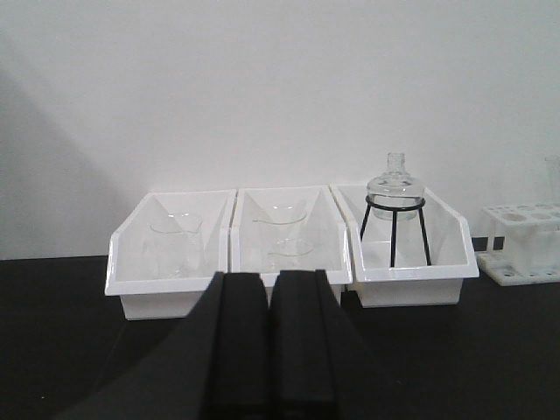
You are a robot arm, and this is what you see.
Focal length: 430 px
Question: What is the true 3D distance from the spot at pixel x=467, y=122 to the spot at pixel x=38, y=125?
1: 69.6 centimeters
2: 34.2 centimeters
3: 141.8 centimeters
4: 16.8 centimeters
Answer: 1

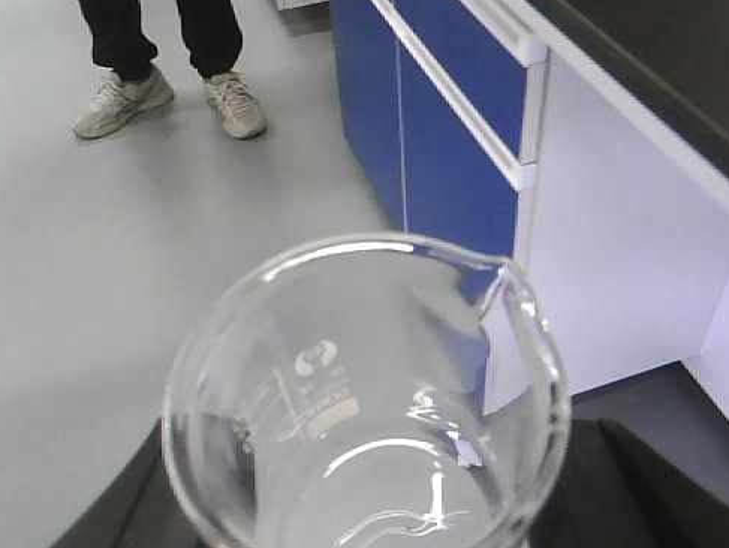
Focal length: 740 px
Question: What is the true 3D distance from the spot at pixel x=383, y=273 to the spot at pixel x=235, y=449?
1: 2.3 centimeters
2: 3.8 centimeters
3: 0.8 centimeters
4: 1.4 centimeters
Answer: 2

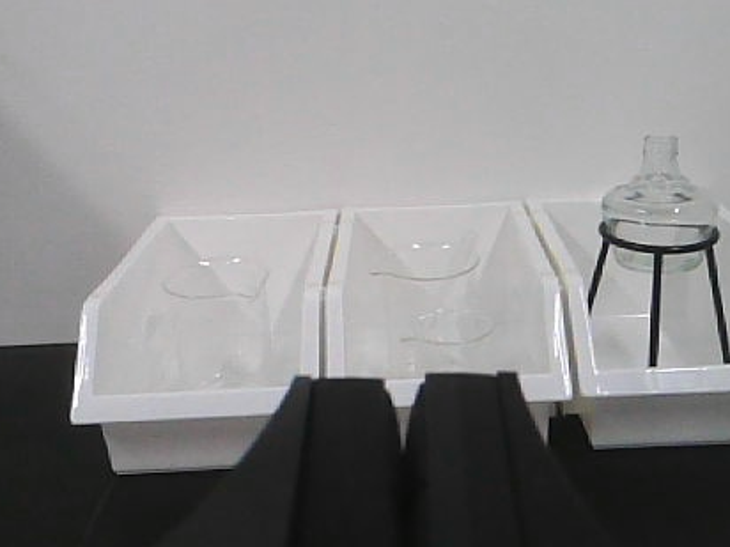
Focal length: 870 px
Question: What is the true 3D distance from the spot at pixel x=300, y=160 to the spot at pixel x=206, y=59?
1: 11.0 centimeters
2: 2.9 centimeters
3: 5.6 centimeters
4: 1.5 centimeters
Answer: 1

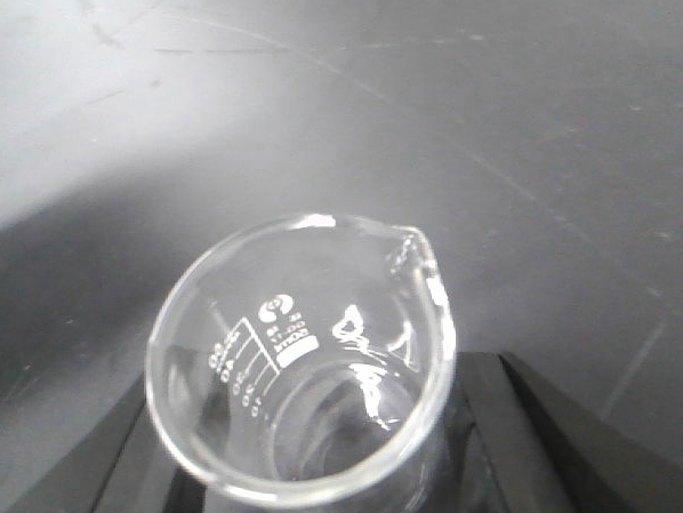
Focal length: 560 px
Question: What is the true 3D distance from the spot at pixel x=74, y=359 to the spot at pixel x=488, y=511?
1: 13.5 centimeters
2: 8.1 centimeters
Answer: 1

